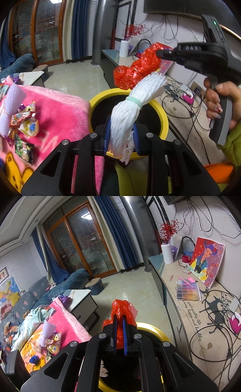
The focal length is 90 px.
Looking through the camera, point 72,97 is about 23.7 centimetres away.
The camera sees the yellow bin @ 159,112 at a depth of 30.7 centimetres.
Going straight from the pink blanket @ 63,108 to the crumpled red plastic bag @ 135,72 covers 19.9 centimetres.
The crumpled red plastic bag @ 135,72 is at a depth of 20.9 centimetres.
